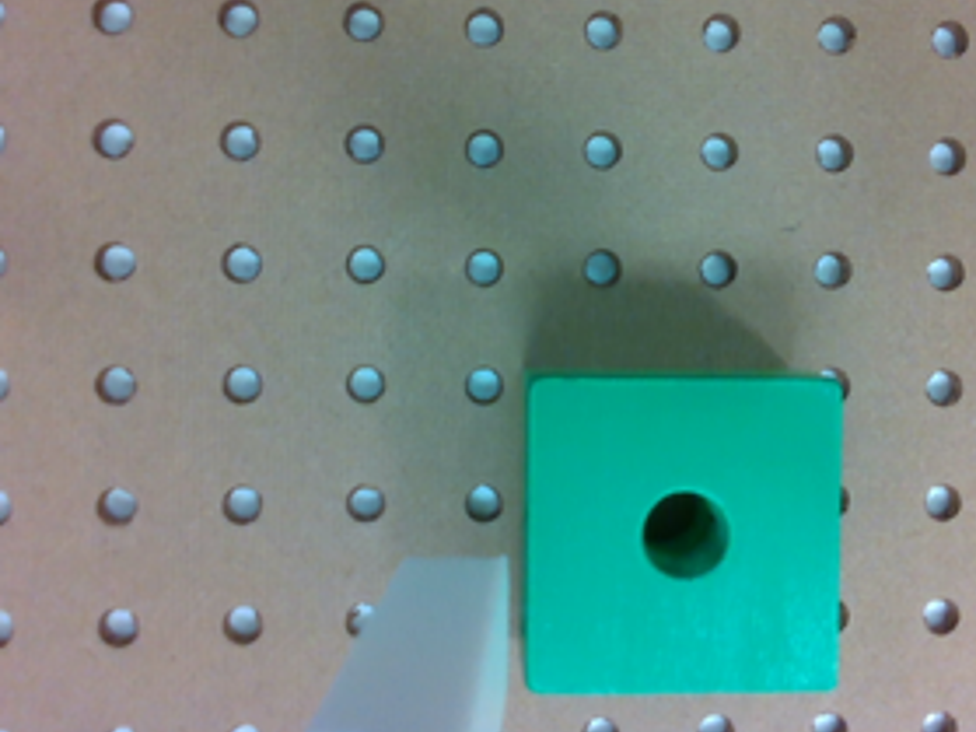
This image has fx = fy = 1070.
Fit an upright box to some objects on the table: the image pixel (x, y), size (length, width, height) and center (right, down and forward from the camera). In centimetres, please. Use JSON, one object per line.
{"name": "green square block", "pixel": [683, 530], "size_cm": [6.0, 5.9, 3.2], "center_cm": [3.7, 3.0, 21.7]}

